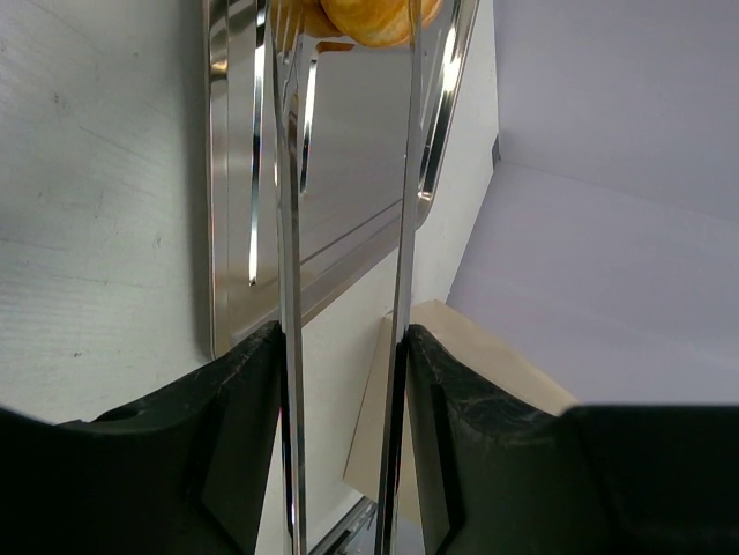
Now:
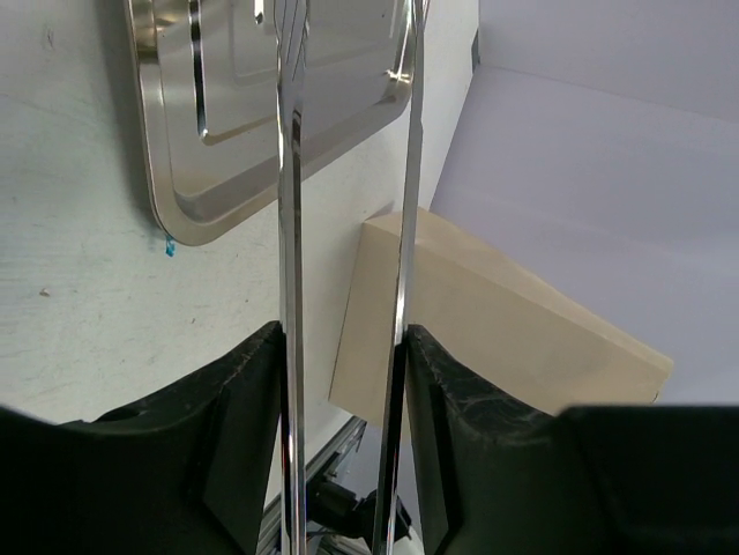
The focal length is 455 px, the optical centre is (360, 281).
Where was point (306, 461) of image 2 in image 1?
[317, 540]
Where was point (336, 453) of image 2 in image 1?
[347, 532]
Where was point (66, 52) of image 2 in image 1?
[166, 244]
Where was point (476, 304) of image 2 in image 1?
hidden
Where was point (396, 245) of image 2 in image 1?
hidden
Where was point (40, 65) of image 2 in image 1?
[149, 256]
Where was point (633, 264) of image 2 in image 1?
[649, 355]
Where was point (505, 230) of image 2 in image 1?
[522, 315]
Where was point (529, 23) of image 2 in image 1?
[545, 132]
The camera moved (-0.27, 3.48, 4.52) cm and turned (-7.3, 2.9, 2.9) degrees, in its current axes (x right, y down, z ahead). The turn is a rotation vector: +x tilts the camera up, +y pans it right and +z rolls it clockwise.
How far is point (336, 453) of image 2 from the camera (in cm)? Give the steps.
Match in image 1: (347, 532)
Lens distortion: small
Without the rotation = (347, 532) rotated by (7.3, -2.9, -2.9) degrees = (336, 462)
Shift in y = 462 - 453 = 9 px, too small to triangulate
Depth by eye ~ 78.2 cm
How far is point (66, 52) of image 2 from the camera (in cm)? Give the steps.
Match in image 1: (166, 244)
Lens distortion: small
Without the rotation = (166, 244) rotated by (7.3, -2.9, -2.9) degrees = (131, 194)
Shift in y = 194 - 52 = 142 px
Pixels from centre = 194 - 281 = -87 px
Depth = (focal length * move down - pixels from centre * move ahead) / shift = (455 * 3.48 - (-87) * 4.52) / 142 = (1583.4 - (-393.24)) / 142 = 1976.64 / 142 = 13.9 cm
